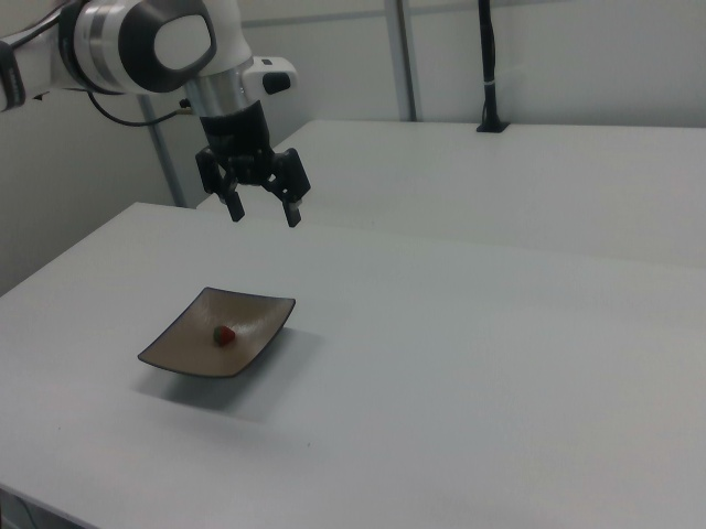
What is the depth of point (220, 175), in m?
0.898
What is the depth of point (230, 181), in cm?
85.9
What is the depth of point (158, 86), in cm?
67.5
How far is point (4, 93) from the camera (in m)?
0.651
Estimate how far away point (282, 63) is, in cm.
79.3
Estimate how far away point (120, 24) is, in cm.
64.0
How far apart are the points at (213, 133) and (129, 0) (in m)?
0.182
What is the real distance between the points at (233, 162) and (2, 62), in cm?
28.0
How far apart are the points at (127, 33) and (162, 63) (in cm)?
4.1
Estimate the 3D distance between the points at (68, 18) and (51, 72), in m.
0.058
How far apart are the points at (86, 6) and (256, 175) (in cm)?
26.1
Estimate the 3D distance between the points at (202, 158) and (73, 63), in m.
0.208
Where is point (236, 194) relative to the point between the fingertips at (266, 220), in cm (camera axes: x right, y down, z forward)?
-4.1, -3.6, 0.7
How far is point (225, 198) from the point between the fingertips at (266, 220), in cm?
6.2
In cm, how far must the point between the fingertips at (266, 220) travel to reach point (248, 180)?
7.0
